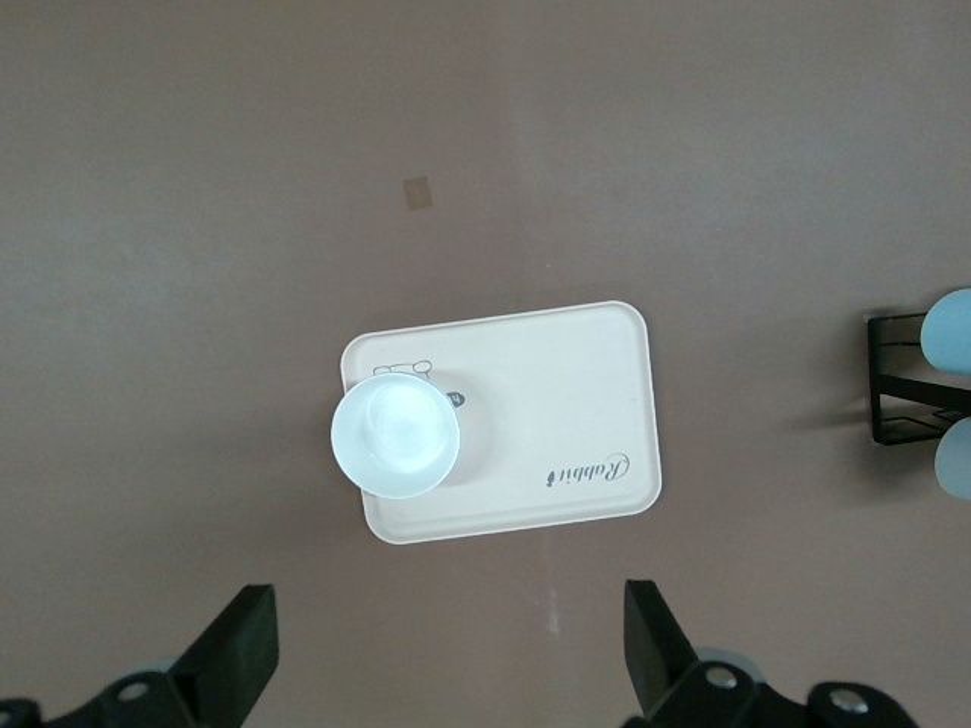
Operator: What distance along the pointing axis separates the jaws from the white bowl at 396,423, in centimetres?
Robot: The white bowl at 396,423: 41.6cm.
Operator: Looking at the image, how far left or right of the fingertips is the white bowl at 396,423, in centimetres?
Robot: About 8.3cm to the left, I think.
